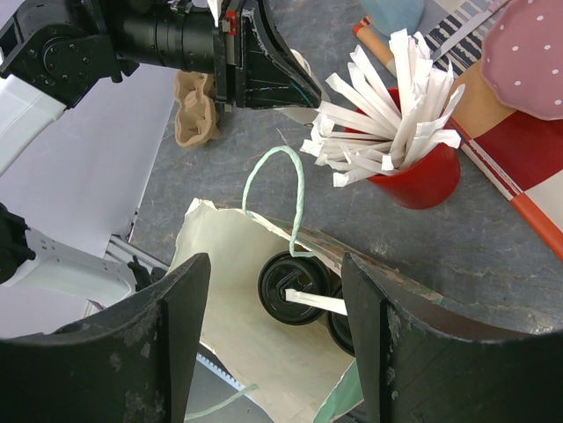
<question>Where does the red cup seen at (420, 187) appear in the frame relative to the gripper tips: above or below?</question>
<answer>Above.</answer>
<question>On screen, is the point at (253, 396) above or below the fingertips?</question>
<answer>Below.</answer>
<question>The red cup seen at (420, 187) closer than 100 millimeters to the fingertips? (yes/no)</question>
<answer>No.</answer>
